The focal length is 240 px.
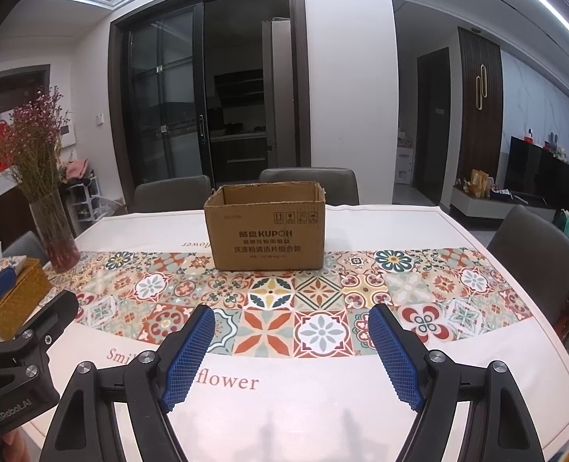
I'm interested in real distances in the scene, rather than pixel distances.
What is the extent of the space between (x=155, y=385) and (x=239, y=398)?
26.0cm

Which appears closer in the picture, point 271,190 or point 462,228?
point 271,190

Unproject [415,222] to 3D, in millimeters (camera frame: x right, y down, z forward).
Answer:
(412, -30, 684)

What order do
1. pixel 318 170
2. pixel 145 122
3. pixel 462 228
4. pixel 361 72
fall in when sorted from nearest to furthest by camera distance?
pixel 462 228 < pixel 318 170 < pixel 361 72 < pixel 145 122

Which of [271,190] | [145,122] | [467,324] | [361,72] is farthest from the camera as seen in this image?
[145,122]

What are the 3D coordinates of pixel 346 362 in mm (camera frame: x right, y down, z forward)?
(87, 185, 298)

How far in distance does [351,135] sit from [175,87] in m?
1.320

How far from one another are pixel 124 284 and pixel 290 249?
40.6 cm

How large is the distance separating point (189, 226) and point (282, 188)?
0.354 m

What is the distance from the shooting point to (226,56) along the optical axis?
113.55 inches

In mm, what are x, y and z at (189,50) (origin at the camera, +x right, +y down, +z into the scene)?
(-699, -1322, 1303)

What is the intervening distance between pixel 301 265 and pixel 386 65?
1.481 metres

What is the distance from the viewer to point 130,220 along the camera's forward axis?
0.836 meters

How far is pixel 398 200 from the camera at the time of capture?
9.531 ft

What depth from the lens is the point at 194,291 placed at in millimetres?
457

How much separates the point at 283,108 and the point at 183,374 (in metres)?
1.793

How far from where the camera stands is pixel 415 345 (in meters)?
0.075

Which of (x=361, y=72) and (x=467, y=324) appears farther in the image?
(x=361, y=72)

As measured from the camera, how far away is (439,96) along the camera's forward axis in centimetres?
235.6

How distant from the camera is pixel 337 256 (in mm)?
545

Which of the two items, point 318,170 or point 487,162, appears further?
point 487,162

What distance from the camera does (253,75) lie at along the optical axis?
3.035m

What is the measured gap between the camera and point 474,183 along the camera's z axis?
194.5 cm
